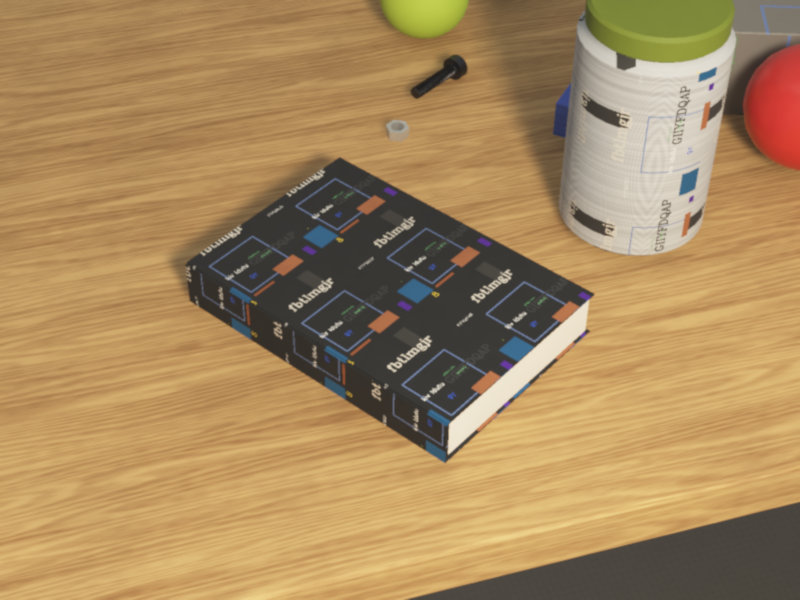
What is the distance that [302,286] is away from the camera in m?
0.80

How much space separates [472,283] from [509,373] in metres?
0.06

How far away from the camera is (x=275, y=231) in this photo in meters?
0.83

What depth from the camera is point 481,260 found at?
0.81 meters

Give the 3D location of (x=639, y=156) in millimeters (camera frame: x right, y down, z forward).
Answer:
(127, -76, 806)

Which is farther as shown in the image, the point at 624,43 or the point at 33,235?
the point at 33,235

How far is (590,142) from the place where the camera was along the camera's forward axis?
2.682 ft

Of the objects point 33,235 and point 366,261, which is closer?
point 366,261

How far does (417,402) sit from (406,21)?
0.35m

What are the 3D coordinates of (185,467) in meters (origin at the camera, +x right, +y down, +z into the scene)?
(-0.105, 0.082, 0.741)

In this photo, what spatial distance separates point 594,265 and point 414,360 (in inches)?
5.86

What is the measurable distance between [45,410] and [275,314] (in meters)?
0.13

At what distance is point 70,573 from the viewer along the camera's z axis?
2.275ft

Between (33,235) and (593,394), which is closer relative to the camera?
(593,394)

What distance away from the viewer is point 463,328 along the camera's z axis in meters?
0.78

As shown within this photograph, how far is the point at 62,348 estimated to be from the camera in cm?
80.1

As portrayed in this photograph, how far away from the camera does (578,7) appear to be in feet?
3.46

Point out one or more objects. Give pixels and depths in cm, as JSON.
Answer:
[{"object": "nut", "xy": [397, 130], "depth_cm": 94.5}, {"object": "book", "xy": [391, 304], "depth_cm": 78.8}]
